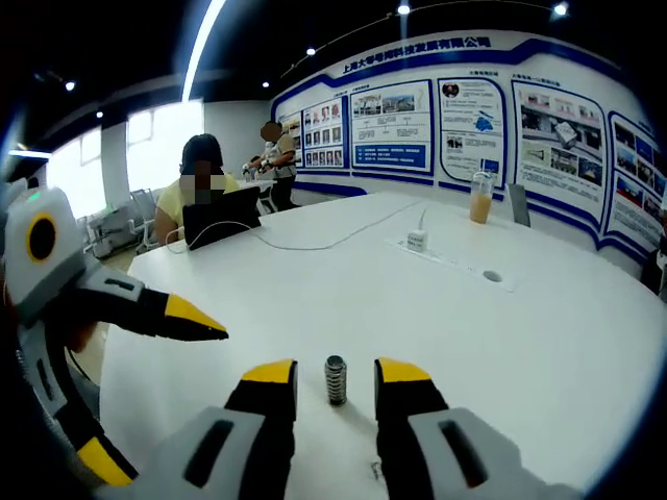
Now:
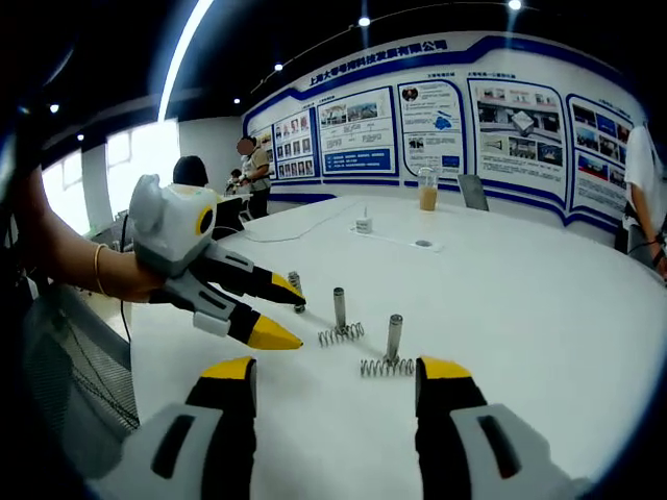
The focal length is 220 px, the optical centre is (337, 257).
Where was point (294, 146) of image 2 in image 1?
[323, 134]
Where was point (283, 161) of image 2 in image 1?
[311, 150]
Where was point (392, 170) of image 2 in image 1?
[426, 168]
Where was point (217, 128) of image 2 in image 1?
[245, 111]
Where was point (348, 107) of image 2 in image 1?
[383, 98]
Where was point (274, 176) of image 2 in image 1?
[301, 164]
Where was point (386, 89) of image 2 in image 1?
[425, 82]
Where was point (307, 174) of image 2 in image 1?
[336, 164]
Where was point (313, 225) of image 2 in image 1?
[348, 230]
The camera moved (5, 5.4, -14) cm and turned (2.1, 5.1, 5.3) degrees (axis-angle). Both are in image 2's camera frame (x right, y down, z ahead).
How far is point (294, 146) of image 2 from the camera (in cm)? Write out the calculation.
Same point in image 1: (323, 134)
Lens distortion: too large to triangulate
Estimated depth ≈ 316.0 cm
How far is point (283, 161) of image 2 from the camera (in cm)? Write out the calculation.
Same point in image 1: (311, 150)
Lens distortion: too large to triangulate
Estimated depth ≈ 347.0 cm
